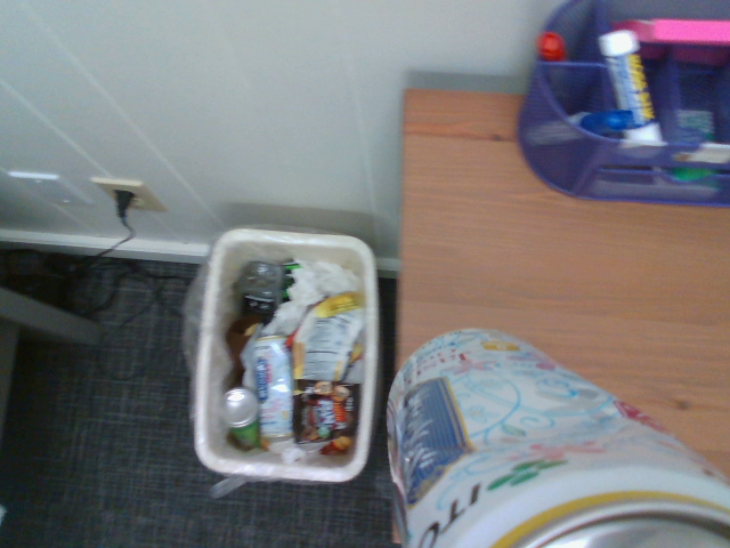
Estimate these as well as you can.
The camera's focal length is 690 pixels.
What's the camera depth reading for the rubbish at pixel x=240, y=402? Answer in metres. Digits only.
0.922
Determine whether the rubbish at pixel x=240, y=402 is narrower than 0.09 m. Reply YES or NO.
YES.
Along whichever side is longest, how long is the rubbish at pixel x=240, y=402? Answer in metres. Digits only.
0.082
